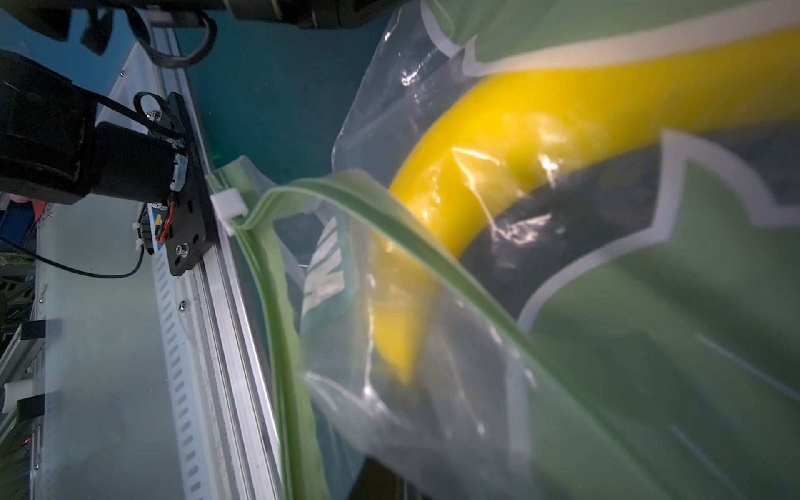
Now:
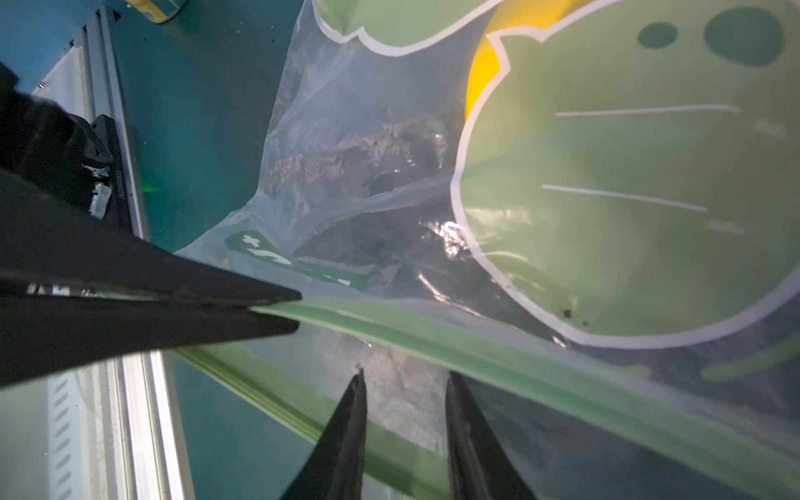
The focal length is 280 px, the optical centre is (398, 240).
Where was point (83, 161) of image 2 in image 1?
[162, 132]
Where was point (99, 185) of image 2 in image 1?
[178, 156]
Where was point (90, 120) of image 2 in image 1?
[164, 97]
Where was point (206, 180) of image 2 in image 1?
[268, 143]
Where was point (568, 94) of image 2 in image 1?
out of view
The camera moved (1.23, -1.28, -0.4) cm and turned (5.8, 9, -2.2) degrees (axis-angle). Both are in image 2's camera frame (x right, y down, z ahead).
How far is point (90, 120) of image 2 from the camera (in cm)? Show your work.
Same point in image 1: (164, 97)
Lens distortion: small, but non-square pixels can throw off triangulation
Estimated depth ≈ 32.1 cm
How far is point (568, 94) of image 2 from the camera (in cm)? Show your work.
Same point in image 1: out of view, so can't triangulate
Estimated depth ≈ 10.9 cm
